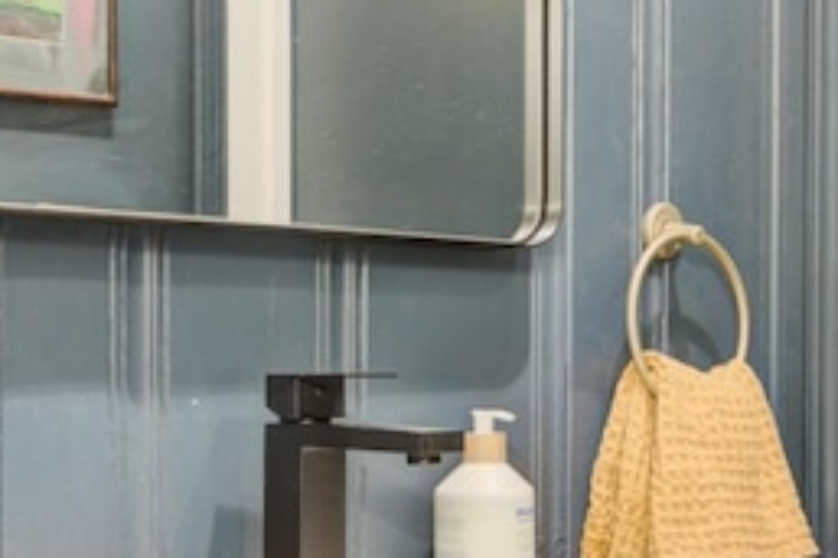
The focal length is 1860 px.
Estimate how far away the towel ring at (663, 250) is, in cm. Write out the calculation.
Edges: (647, 209), (646, 356)
Actual span ≈ 14.4 cm
Span in pixels = √((647 − 646)² + (356 − 209)²) = 147 px
Depth = focal length × actual span ÷ span in pixels = 1860 × 14.4 ÷ 147 = 182.2 cm
